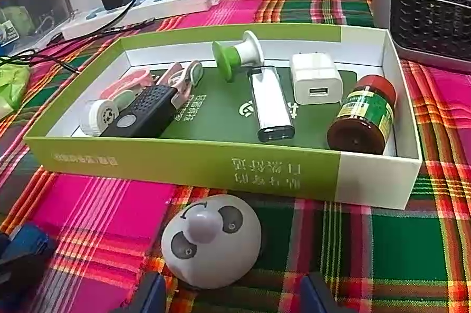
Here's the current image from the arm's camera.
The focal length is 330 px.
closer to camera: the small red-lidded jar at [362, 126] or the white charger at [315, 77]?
small red-lidded jar
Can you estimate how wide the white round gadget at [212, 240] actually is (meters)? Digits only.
0.044
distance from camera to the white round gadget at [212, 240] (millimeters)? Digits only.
133
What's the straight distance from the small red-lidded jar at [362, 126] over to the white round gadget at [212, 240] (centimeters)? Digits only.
8.9
